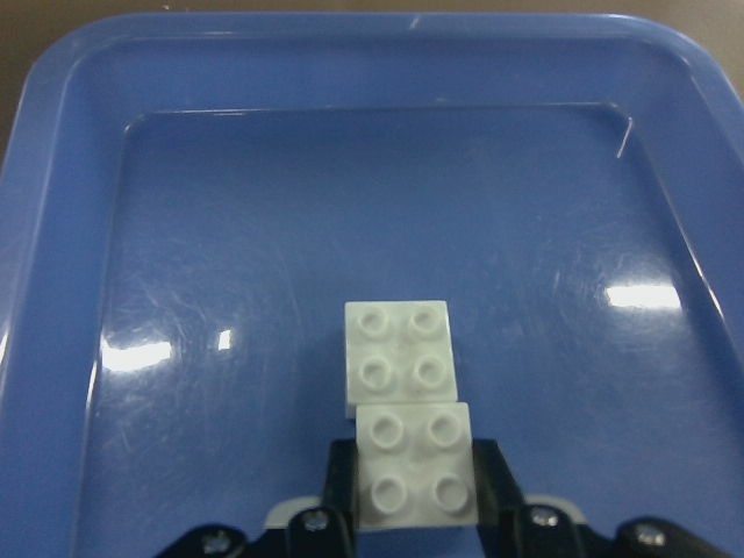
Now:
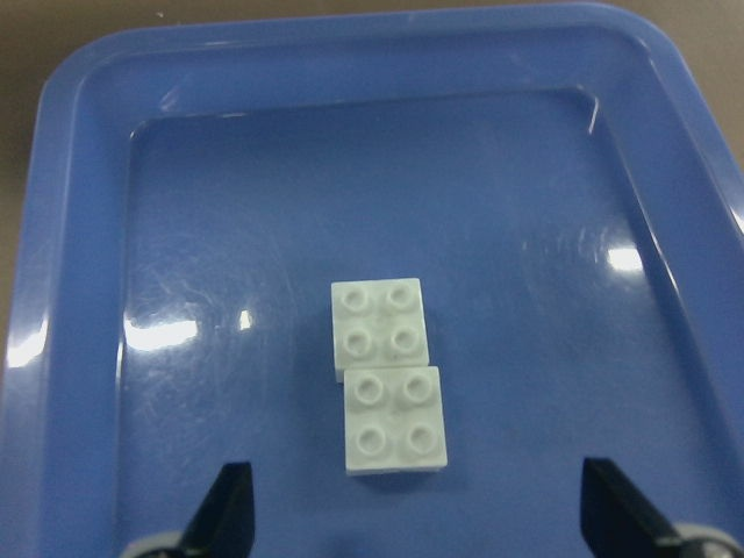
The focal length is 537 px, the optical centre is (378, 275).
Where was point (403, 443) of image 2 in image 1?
[427, 497]
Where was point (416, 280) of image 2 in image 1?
[443, 303]
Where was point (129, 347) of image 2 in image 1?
[105, 366]
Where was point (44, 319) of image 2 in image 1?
[6, 327]
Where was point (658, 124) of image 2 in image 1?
[703, 146]
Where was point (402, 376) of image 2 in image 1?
[426, 414]
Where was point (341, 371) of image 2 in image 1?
[353, 406]
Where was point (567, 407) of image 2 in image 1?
[610, 456]
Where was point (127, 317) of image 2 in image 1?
[105, 331]
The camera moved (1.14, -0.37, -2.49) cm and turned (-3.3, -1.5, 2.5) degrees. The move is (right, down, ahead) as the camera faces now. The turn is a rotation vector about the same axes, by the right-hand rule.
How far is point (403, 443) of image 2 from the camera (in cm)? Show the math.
In image 1: (427, 497)
Lens distortion: small
Corrected for the turn = (427, 497) rotated by (3.3, 1.5, -2.5) degrees = (449, 460)
Shift in x = 449 - 403 = 46 px
Pixels from centre = 449 - 378 = 71 px
Depth = (focal length * move right - pixels from centre * move ahead) / shift = (537 * 1.14 - 71 * (-2.49)) / 46 = (612.18 - (-176.79)) / 46 = 788.97 / 46 = 17.2 cm
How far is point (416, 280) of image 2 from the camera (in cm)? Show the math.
In image 1: (443, 303)
Lens distortion: small
Corrected for the turn = (443, 303) rotated by (3.3, 1.5, -2.5) degrees = (458, 269)
Shift in x = 458 - 416 = 42 px
Pixels from centre = 458 - 378 = 80 px
Depth = (focal length * move right - pixels from centre * move ahead) / shift = (537 * 1.14 - 80 * (-2.49)) / 42 = (612.18 - (-199.2)) / 42 = 811.38 / 42 = 19.3 cm
